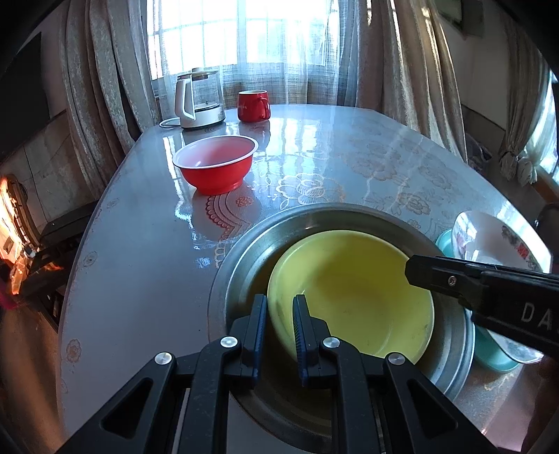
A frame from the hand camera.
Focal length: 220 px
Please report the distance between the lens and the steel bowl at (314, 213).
163mm
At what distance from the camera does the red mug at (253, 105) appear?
468mm
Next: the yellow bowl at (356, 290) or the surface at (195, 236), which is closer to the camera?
the yellow bowl at (356, 290)
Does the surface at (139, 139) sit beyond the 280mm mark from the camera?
yes
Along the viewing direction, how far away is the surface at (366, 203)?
264mm
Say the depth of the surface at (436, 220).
248mm
